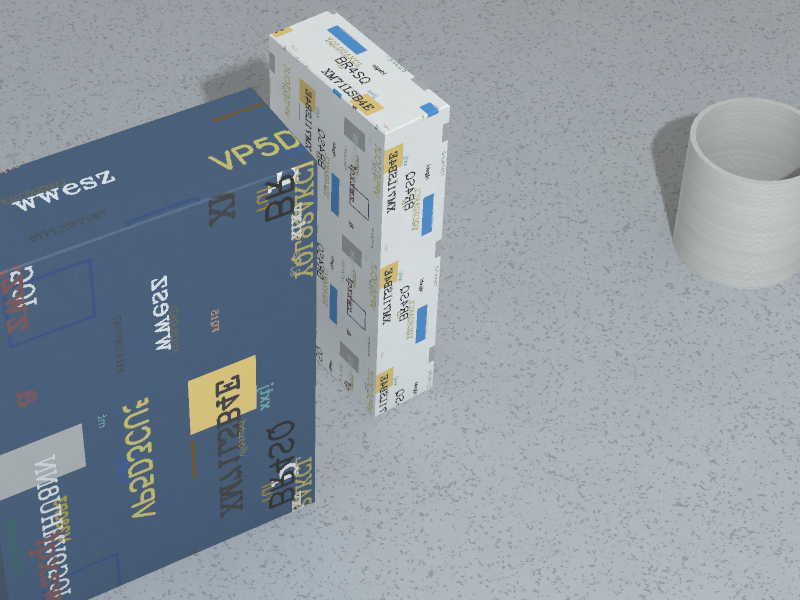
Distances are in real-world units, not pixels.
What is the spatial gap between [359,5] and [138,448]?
49.3 cm

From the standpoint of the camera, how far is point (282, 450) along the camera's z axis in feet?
3.316

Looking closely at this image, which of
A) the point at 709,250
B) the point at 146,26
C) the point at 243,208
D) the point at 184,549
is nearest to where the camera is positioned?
the point at 243,208

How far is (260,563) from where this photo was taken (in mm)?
1022

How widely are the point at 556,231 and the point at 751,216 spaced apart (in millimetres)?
121

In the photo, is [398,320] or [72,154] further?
[398,320]

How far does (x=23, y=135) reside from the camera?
4.116 ft

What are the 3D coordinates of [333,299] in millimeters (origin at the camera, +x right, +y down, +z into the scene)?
(-34, 0, 1078)

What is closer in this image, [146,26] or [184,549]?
[184,549]

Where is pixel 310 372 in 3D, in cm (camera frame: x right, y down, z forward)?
(-4.2, 3.4, 98.5)

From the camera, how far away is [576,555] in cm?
103.3

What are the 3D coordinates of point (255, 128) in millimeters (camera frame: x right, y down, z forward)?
(-63, -75, 913)

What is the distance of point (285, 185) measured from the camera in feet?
2.946

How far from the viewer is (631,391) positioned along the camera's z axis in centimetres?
111.6

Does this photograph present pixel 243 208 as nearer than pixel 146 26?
Yes

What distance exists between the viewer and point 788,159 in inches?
46.98

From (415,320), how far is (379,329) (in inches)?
0.94

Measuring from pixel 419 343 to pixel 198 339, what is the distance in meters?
0.182

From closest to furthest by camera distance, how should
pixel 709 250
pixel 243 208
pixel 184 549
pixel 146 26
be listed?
pixel 243 208 → pixel 184 549 → pixel 709 250 → pixel 146 26

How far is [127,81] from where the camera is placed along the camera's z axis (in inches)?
51.03

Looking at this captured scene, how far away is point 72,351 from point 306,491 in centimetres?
19.2

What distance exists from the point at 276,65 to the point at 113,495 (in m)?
0.225

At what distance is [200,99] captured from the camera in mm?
1286
